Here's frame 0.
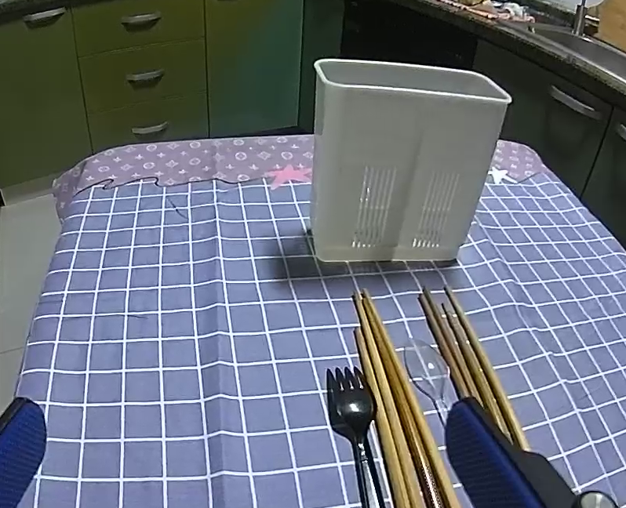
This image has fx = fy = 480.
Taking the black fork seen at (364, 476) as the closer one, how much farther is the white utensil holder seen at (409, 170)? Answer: Around 0.092 meters.
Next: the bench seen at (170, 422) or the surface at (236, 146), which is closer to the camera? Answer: The bench seen at (170, 422).
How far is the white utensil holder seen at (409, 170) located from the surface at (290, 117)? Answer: Around 1.759 meters.
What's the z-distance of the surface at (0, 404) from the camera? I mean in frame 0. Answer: Around 0.991 meters.
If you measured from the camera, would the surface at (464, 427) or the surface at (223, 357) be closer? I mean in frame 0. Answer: The surface at (464, 427).
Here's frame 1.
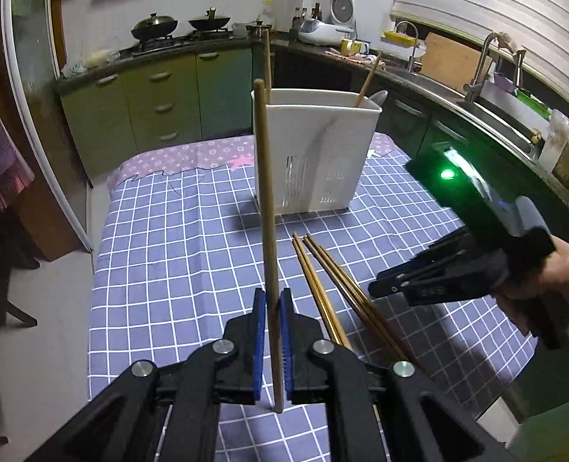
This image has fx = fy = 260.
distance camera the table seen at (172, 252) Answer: Around 0.297 meters.
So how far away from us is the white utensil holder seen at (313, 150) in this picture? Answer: Around 0.283 meters.
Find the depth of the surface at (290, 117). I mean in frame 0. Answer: Around 2.029 meters.
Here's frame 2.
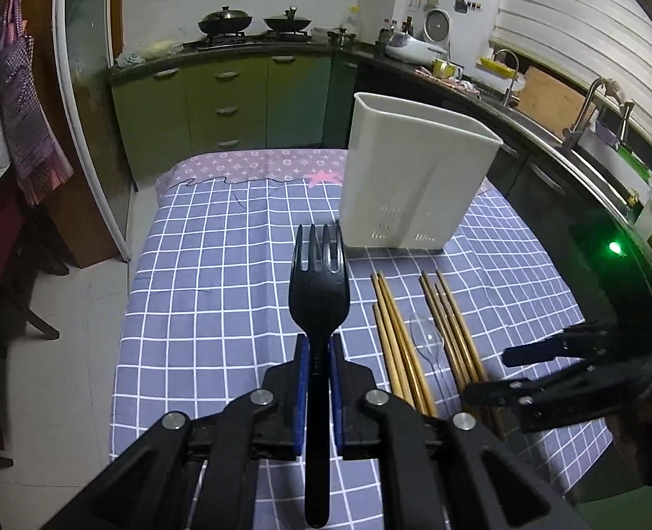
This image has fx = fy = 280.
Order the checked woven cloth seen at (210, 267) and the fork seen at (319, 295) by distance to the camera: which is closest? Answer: The fork.
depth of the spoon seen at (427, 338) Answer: Around 0.250 meters.
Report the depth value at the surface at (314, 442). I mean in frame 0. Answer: Around 0.281 meters.
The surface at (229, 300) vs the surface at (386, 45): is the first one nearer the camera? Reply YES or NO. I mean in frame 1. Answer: YES.
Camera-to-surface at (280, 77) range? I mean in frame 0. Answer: Around 1.875 meters.
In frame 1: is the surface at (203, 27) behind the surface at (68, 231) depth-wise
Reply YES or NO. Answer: YES.
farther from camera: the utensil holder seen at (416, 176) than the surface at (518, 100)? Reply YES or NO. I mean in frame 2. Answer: NO.
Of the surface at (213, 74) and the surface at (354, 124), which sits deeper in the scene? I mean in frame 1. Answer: The surface at (213, 74).
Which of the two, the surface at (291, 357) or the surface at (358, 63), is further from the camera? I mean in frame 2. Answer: The surface at (358, 63).
